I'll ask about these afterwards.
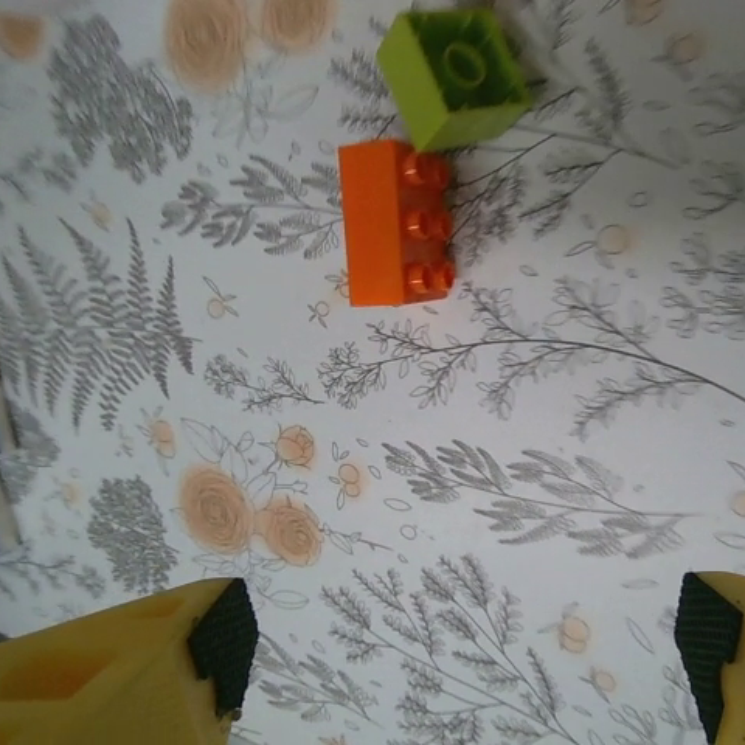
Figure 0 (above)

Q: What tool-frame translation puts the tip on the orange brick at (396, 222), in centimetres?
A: left by 1.9 cm, up by 3.7 cm, forward by 10.9 cm
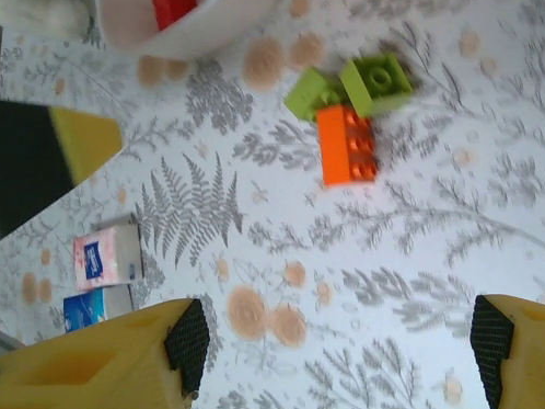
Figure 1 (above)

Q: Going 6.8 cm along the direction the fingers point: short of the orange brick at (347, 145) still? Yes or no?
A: yes
